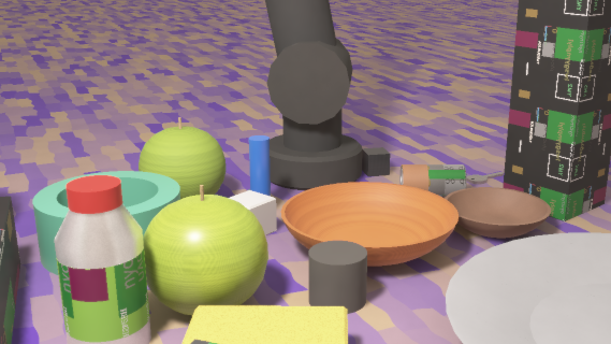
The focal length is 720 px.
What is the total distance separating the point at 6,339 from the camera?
17.32 inches

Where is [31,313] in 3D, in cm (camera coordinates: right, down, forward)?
(-18.2, 9.4, 49.4)

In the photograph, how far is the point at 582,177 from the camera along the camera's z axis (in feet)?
2.077

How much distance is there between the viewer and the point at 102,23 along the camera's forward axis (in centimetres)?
201.7

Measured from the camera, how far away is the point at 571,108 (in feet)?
1.982

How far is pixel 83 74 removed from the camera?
1.300 m

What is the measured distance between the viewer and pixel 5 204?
1.736 ft

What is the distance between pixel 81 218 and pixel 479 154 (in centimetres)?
53.4

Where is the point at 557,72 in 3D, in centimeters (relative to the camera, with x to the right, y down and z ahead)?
(21.9, -8.6, 60.8)

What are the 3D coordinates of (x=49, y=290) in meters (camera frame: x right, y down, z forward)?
(-0.181, 0.084, 0.524)

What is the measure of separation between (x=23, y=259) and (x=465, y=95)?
0.765m

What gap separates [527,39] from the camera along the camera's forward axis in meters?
0.625

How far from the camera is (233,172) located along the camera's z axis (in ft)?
2.538

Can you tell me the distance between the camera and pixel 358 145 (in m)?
0.744
